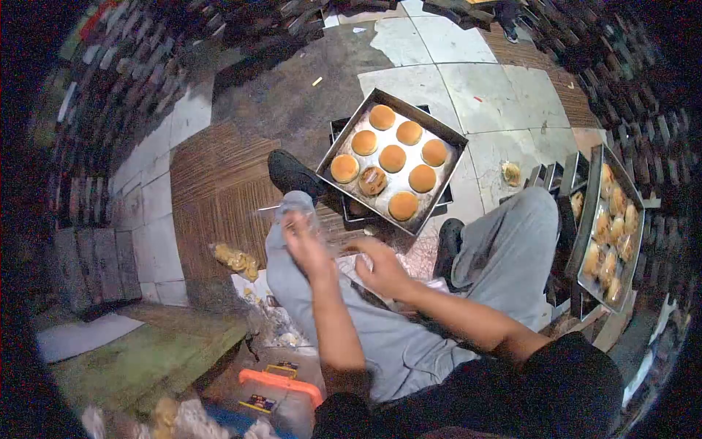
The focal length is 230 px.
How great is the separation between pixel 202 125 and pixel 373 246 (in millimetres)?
1200

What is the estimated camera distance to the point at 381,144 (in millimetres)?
809

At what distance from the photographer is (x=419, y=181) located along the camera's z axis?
791 mm

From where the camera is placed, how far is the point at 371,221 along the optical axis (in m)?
0.86

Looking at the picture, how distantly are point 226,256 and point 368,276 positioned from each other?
0.82m

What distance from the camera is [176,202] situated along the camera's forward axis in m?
0.95

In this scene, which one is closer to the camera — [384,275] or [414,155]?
[384,275]

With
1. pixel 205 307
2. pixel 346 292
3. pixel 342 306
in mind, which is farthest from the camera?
pixel 205 307

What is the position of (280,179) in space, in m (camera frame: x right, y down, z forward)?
(-0.335, -0.174, 0.895)

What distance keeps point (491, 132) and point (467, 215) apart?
405 mm

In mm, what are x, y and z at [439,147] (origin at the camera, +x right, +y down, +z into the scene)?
(300, -276, 782)

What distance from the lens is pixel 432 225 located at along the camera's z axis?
34.20 inches

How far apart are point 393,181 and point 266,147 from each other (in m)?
0.58

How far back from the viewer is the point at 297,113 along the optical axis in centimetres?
90.6

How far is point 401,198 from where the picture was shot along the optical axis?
2.610 feet

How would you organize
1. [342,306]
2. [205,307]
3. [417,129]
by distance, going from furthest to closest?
1. [205,307]
2. [417,129]
3. [342,306]

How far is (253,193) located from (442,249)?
0.83m

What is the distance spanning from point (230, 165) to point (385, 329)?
970mm

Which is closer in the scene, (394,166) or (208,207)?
(394,166)

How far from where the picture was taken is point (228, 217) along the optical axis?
3.025 feet

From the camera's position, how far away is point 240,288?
922 mm

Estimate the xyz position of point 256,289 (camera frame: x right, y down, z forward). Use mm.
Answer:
(-484, 317, 937)

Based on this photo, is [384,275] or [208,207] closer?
[384,275]
